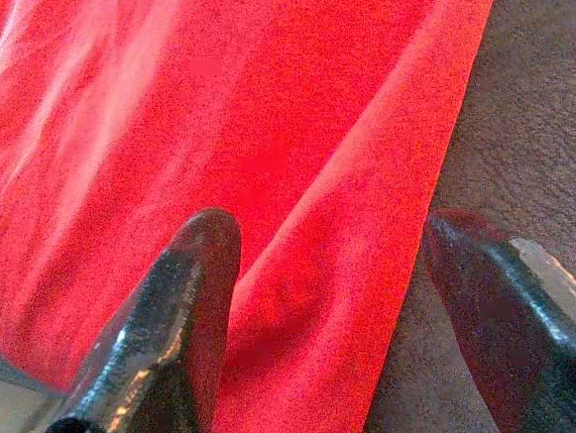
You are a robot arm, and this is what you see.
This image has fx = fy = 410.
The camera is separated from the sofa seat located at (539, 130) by 13.8 centimetres.
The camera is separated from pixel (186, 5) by 18.2 centimetres.
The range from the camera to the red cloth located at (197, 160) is 16.7 centimetres.
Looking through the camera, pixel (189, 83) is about 17.4 centimetres away.
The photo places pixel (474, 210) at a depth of 13.4 centimetres.
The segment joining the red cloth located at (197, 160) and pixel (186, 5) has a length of 7.4 centimetres.
